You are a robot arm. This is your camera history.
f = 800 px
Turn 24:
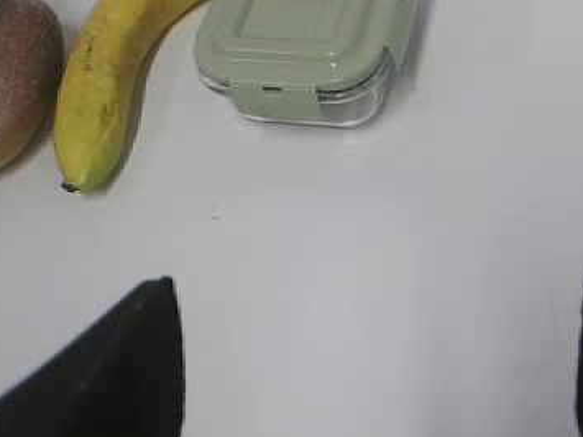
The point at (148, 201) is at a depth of 44.7 cm.
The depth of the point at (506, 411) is 33.8 cm.
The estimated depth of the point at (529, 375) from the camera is 34.4 cm.
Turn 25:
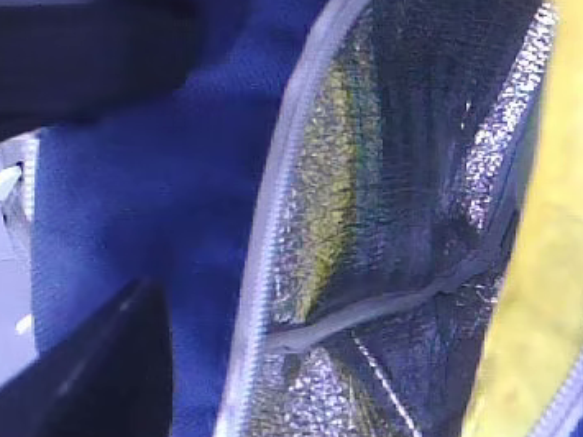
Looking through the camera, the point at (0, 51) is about 14.8 cm away.
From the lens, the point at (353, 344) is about 28.4 cm away.
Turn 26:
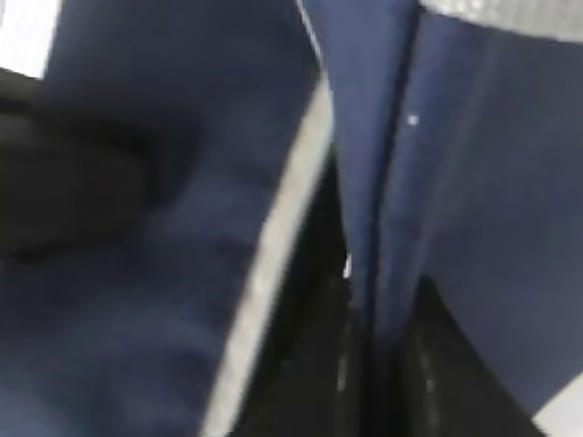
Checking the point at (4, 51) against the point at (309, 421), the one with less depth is the point at (309, 421).
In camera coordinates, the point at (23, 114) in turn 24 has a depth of 45.8 cm.
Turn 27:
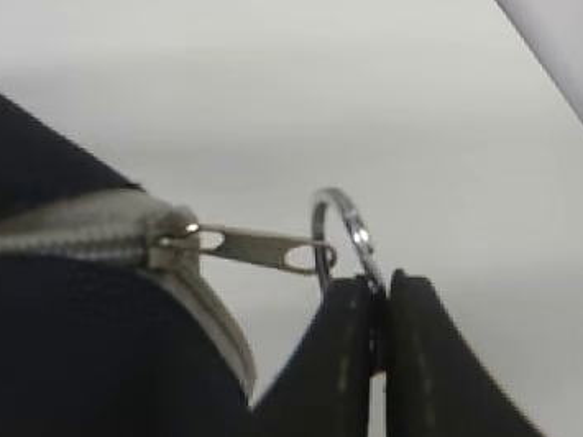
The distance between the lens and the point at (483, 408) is 8.2 cm.
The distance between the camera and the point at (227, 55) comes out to 56.1 cm.
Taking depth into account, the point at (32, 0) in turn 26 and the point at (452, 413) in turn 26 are 70.9 cm apart.
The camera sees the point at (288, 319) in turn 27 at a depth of 36.7 cm.
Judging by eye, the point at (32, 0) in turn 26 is 71.7 cm from the camera.
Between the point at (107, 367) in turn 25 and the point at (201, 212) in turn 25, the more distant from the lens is the point at (201, 212) in turn 25.
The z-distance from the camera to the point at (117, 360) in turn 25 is 10.3 cm.
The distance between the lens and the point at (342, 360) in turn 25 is 28.0 cm.
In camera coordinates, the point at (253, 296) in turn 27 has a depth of 38.0 cm.
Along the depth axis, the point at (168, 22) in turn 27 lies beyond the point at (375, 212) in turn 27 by 18.4 cm.
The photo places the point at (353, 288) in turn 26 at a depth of 10.3 cm.
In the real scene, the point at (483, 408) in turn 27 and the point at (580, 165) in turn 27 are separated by 38.7 cm, point to point.
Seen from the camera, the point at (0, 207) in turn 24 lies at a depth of 47.0 cm.
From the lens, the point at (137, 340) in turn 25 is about 10.9 cm away.
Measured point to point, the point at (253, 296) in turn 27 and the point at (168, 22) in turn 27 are 29.6 cm apart.
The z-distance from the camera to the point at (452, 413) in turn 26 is 8.2 cm.
